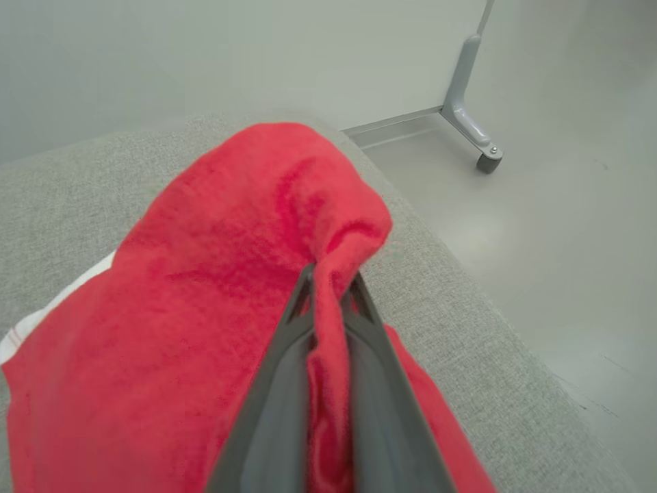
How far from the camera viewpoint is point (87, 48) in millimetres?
400

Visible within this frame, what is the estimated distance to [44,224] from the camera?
0.686ft

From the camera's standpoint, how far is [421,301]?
0.208m

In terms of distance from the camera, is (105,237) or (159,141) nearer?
(105,237)

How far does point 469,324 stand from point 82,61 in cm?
52.9

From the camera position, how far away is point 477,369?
183 mm

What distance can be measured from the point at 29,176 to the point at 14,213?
0.125ft

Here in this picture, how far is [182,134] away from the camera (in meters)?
0.279

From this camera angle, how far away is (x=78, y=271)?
19.0 cm

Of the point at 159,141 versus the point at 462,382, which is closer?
the point at 462,382

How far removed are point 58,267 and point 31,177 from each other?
0.315 feet

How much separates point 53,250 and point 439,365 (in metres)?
0.238

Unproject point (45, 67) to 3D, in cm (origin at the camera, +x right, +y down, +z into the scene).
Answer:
(-35.4, -22.4, 39.3)

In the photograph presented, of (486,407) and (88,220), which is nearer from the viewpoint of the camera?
(486,407)

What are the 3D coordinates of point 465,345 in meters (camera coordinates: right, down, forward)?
(0.077, 0.055, 0.191)

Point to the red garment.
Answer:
[186,309]

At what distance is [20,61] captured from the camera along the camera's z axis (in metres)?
0.378

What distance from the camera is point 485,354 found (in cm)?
18.7
